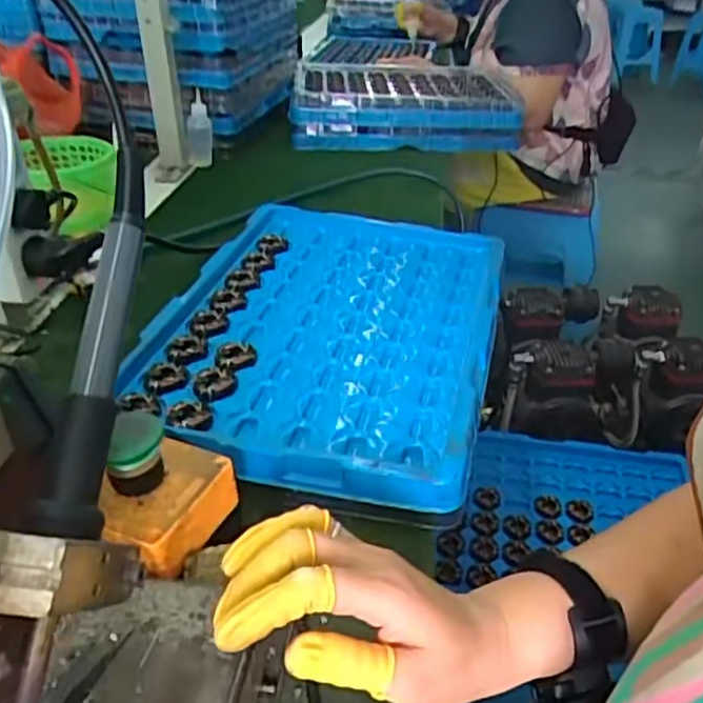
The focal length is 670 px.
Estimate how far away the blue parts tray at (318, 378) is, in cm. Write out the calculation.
Edge pixels: (121, 363), (479, 420)
Physical size: about 30.9 cm
Size in the image = sqrt((479 - 121)^2 + (420 - 363)^2) = 363 px
Distance = focal length * physical size / size in the image = 670 * 30.9 / 363 = 57.0 cm
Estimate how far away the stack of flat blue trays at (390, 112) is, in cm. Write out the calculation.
Edge pixels: (289, 107), (522, 111)
Physical size: about 41.4 cm
Size in the image = sqrt((522 - 289)^2 + (111 - 107)^2) = 233 px
Distance = focal length * physical size / size in the image = 670 * 41.4 / 233 = 119.0 cm
